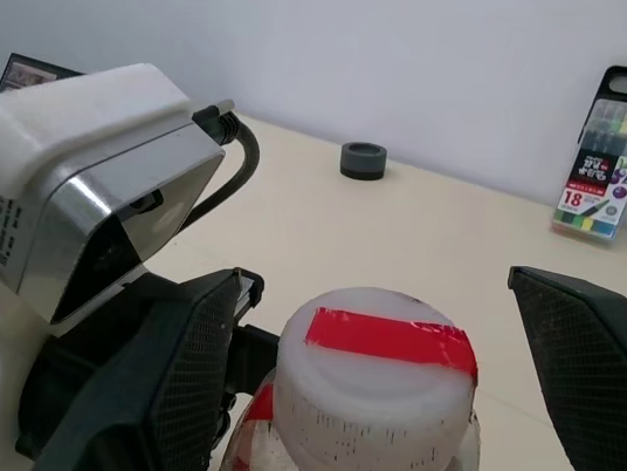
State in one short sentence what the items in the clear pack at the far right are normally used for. They are normally used for drawing, writing or colouring.
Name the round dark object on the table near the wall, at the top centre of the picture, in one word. Tape
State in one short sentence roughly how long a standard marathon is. A standard marathon is about 42.2 kilometres long.
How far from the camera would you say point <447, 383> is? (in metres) Seen from the camera, point <447, 383> lies at a depth of 0.090 metres.
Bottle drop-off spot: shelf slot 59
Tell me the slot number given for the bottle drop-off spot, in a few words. Shelf slot 59
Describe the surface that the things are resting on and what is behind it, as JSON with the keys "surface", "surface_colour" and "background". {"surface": "table", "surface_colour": "cream", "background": "plain pale wall"}
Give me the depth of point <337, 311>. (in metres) Along the camera's viewing axis, point <337, 311> is 0.097 metres out.
